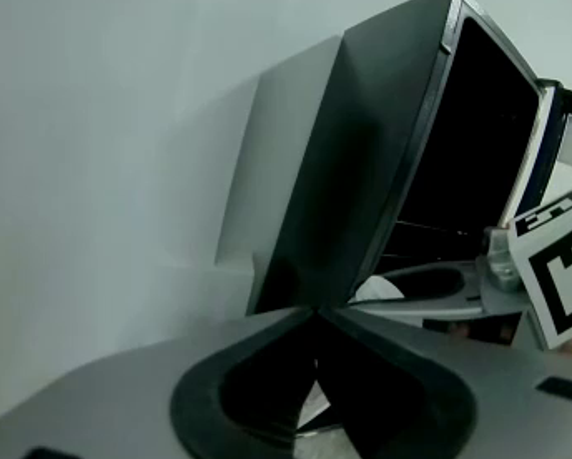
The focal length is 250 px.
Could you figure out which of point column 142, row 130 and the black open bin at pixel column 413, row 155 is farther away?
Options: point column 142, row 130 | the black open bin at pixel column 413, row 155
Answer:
point column 142, row 130
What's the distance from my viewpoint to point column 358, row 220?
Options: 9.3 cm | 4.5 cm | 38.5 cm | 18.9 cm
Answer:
38.5 cm
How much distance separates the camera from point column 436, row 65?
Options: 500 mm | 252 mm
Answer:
252 mm
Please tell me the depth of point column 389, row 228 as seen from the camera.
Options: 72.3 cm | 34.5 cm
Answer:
34.5 cm
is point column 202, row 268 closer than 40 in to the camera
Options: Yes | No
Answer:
Yes
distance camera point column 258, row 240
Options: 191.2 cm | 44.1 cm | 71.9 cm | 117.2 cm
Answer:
71.9 cm
